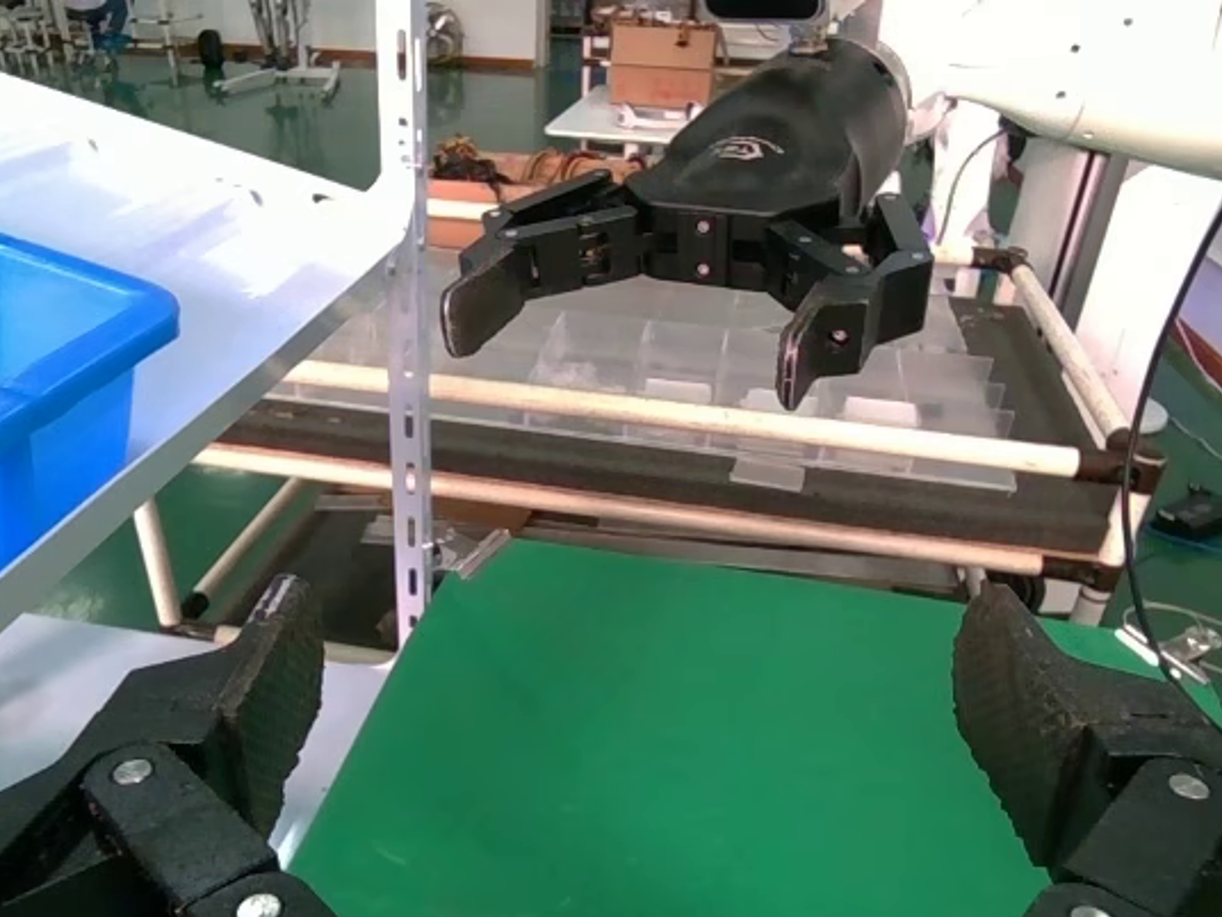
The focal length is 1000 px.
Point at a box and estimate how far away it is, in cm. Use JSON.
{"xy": [664, 51], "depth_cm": 261.4}
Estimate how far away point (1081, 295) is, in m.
1.49
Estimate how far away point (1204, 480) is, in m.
2.26
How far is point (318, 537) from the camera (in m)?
1.32
